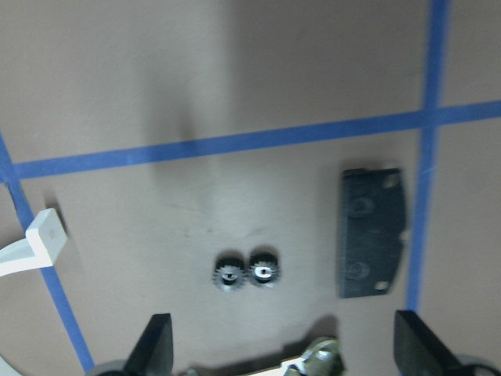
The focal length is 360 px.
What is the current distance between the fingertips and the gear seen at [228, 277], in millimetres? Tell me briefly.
The distance from the fingertips to the gear seen at [228, 277] is 85 millimetres.

